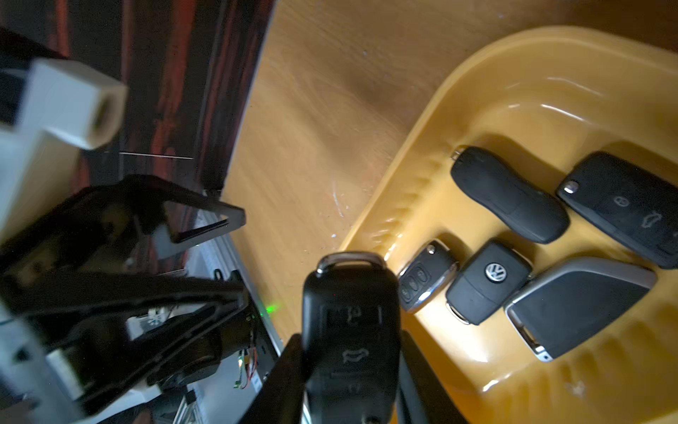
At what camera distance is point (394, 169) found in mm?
158

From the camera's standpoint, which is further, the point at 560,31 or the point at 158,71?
the point at 158,71

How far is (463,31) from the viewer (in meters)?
0.186

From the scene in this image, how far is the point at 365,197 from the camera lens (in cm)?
25.8

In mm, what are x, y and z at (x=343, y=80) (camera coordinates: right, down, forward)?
(1, -138, 271)

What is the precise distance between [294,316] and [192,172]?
1.272 feet

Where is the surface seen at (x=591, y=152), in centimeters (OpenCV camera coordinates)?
(14.6, -3.2, 13.9)

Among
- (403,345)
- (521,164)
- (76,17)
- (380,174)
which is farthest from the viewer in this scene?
(76,17)

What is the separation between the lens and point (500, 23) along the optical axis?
6.68 inches

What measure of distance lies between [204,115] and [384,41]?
1.288ft

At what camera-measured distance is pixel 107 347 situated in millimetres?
105

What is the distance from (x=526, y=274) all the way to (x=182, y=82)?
0.533m

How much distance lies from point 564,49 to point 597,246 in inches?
4.23

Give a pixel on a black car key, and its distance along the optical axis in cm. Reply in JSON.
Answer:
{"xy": [351, 323], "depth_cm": 7.2}

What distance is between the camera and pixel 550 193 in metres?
0.155

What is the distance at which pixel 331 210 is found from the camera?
0.967ft

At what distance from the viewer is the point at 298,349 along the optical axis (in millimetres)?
86

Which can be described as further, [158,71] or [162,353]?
[158,71]
